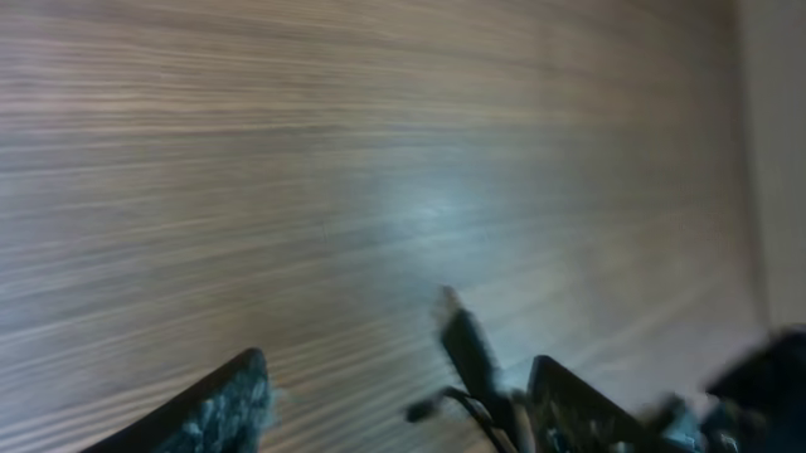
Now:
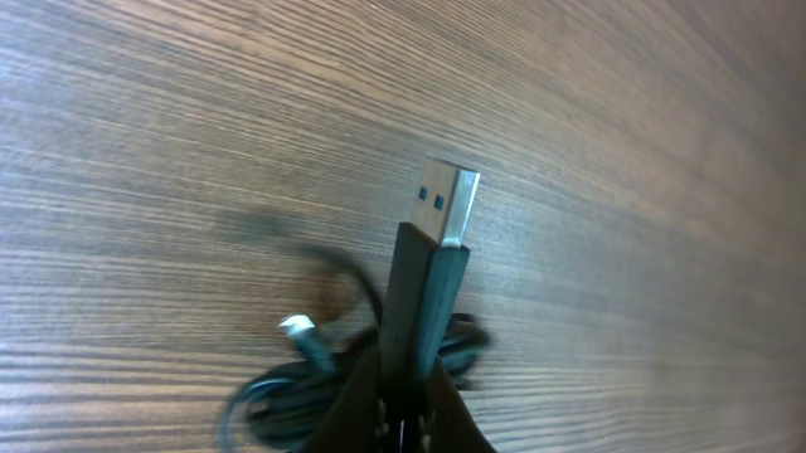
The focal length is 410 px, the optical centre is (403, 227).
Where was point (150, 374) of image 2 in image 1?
[69, 436]
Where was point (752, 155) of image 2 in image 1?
[593, 34]
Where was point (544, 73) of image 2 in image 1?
[351, 32]
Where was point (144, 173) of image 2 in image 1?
out of view
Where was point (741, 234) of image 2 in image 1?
[613, 107]
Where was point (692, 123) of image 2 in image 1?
[520, 27]
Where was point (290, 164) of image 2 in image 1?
[127, 199]
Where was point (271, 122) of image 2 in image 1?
[90, 169]
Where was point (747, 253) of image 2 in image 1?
[627, 121]
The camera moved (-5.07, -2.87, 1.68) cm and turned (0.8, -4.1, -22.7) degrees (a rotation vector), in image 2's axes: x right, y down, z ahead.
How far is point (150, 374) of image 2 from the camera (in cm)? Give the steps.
Match in image 1: (69, 436)
Lens distortion: small
Without the rotation = (69, 436) rotated by (-0.8, 4.1, 22.7) degrees = (62, 298)
Parallax in x = 62 − 150 = -88 px
Pixels from centre = 62 − 403 = -341 px
Depth = (focal length × move right − pixels from centre × move ahead) ÷ parallax = (410 × (-5.07) − (-341) × 1.68) ÷ (-88) = (-2078.7 − (-572.88)) ÷ (-88) = -1505.82 ÷ (-88) = 17.1 cm
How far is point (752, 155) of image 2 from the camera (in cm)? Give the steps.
Match in image 1: (593, 34)
Lens distortion: small
Without the rotation = (593, 34) rotated by (-0.8, 4.1, 22.7) degrees = (690, 130)
Parallax in x = 690 − 752 = -62 px
Pixels from centre = 690 − 403 = 287 px
Depth = (focal length × move right − pixels from centre × move ahead) ÷ parallax = (410 × (-5.07) − 287 × 1.68) ÷ (-62) = (-2078.7 − 482.16) ÷ (-62) = -2560.86 ÷ (-62) = 41.3 cm
